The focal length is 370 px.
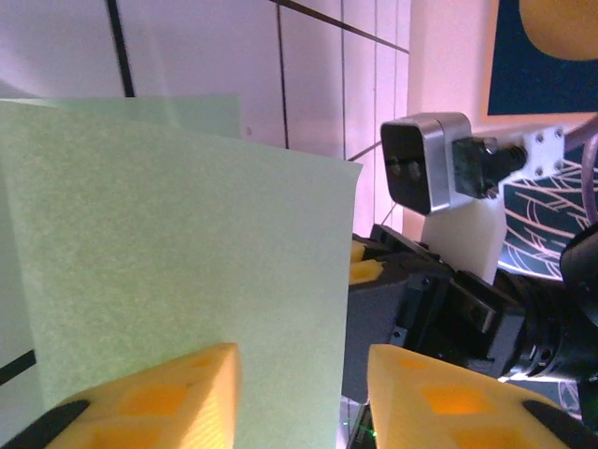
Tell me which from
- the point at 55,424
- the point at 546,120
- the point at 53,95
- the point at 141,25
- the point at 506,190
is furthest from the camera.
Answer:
the point at 506,190

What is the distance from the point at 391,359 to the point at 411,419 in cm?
1.8

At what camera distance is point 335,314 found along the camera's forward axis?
10.7cm

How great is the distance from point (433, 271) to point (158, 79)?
12.5 cm

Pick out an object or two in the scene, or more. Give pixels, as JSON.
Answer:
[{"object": "paper", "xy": [188, 243]}]

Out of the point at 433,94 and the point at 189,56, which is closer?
the point at 189,56

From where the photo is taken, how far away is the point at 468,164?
0.15 meters

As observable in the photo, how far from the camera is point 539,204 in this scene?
56.7 centimetres

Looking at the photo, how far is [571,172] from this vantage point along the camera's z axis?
53.8 centimetres

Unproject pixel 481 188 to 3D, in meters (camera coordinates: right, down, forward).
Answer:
(0.076, -0.016, 0.151)

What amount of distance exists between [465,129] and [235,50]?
0.331 ft

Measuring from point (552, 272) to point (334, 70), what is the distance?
540 mm

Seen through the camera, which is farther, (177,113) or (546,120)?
(546,120)

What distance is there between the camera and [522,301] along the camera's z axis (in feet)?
0.58

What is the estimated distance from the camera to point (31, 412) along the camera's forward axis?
9.1 cm

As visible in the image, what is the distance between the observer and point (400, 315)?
0.505 ft

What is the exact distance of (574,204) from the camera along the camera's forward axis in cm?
54.9

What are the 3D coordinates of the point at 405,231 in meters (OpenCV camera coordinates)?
(0.187, 0.008, 0.640)
